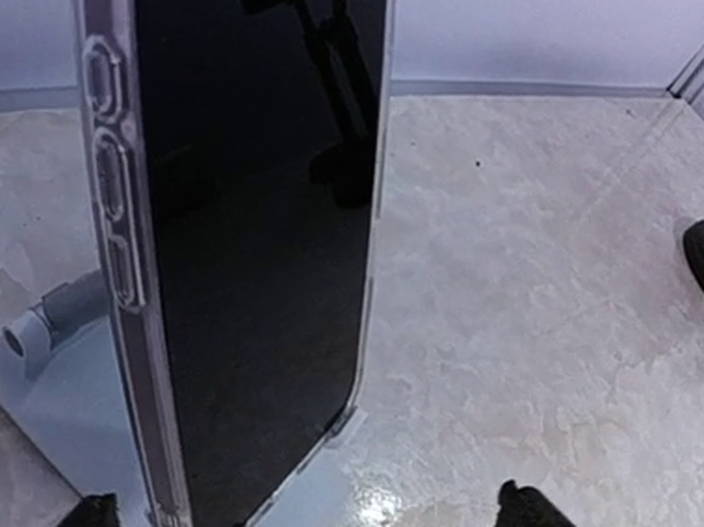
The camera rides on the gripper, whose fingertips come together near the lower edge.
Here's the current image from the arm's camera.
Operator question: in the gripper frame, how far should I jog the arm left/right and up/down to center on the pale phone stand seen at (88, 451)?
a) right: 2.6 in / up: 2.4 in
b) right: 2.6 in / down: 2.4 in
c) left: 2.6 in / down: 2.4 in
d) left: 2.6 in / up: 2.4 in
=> c)
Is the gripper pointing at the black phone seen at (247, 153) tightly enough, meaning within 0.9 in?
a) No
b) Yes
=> a)
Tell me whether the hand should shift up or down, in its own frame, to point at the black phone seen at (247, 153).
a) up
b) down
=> a)
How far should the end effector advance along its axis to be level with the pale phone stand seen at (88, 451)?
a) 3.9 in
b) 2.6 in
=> b)
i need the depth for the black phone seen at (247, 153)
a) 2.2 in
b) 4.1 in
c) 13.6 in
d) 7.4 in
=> b)
